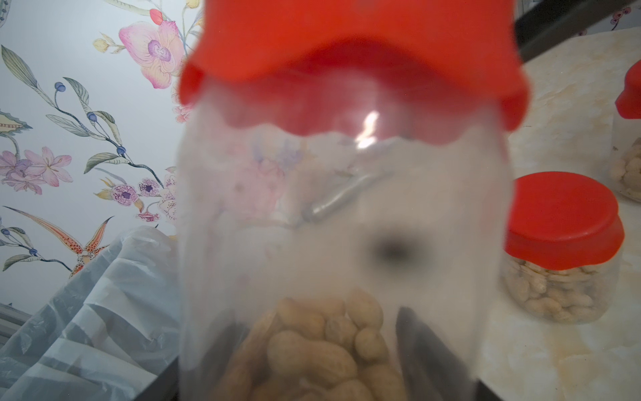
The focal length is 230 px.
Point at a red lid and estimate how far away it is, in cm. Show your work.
Pixel: (566, 227)
Endpoints: (561, 270), (574, 173)
Apparent size = √((574 − 561)² + (270 − 173)²) = 98 px
True size ≈ 6.9 cm
Distance from the camera = focal length × true size ÷ apparent size = 230 × 6.9 ÷ 98 = 16.2 cm
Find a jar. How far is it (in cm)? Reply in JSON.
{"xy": [562, 262], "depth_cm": 14.9}
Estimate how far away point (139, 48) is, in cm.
35.4
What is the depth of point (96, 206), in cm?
40.1
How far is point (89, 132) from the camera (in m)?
0.365
